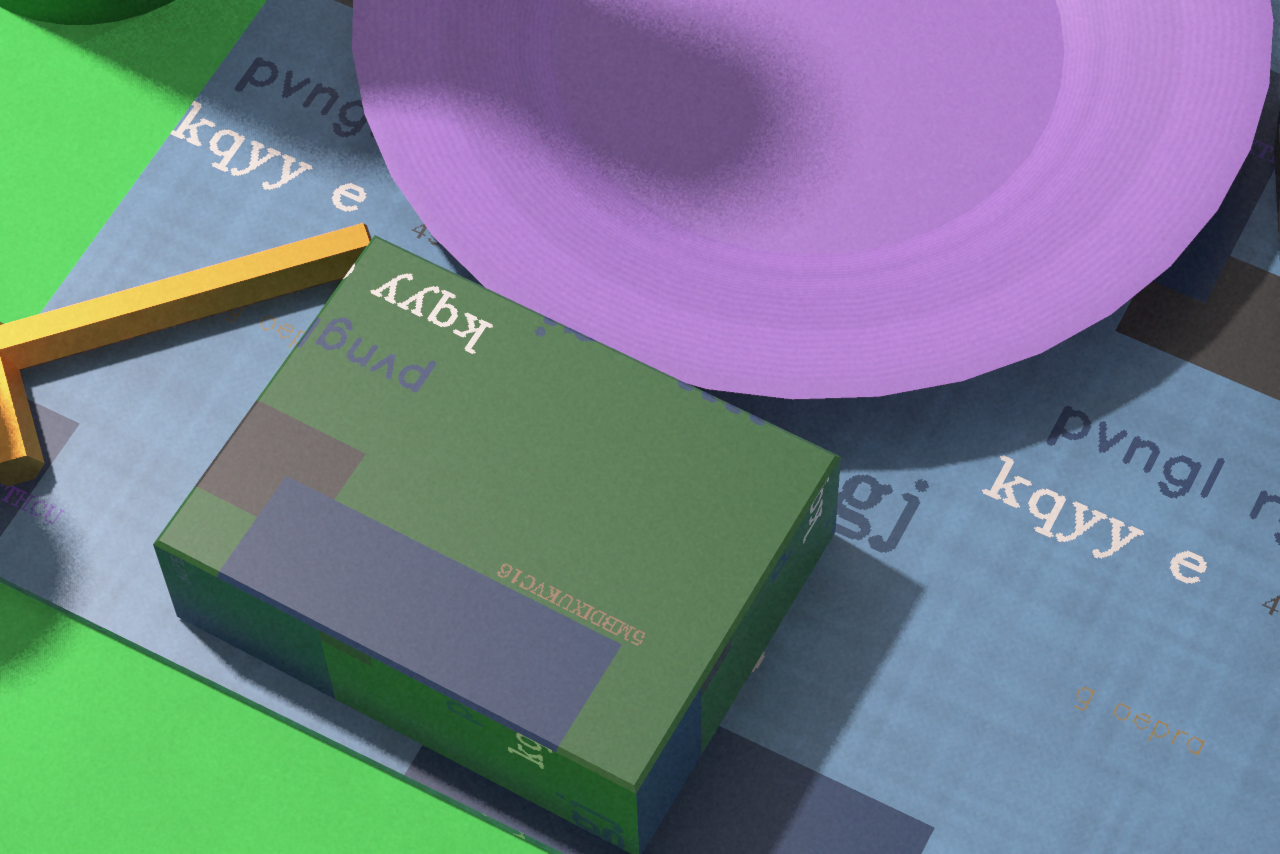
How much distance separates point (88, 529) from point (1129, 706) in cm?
17.8

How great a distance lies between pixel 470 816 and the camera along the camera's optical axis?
0.514 meters

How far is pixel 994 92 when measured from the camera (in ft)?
1.888

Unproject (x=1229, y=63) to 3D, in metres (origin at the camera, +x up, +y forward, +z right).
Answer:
(0.065, 0.565, 0.105)

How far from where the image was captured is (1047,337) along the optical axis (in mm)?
536

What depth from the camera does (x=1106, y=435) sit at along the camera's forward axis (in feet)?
1.785

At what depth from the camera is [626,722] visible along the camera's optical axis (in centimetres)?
48.9

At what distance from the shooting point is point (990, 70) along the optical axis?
578 mm

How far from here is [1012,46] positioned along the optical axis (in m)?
0.580

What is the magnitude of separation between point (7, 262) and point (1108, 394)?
0.648 ft

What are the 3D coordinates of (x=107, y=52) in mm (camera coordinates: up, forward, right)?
(70, 592, -100)

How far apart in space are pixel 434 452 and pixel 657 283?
0.058 metres

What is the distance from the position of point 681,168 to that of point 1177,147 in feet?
0.289

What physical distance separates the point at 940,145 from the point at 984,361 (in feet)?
0.176

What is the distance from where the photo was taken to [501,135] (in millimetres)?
565

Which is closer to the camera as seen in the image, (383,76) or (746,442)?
(746,442)

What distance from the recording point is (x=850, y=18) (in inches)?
23.00

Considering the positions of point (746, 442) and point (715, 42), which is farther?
point (715, 42)

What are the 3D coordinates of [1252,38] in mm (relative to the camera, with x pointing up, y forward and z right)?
(70, 566, 110)

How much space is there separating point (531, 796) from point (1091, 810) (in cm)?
9.0
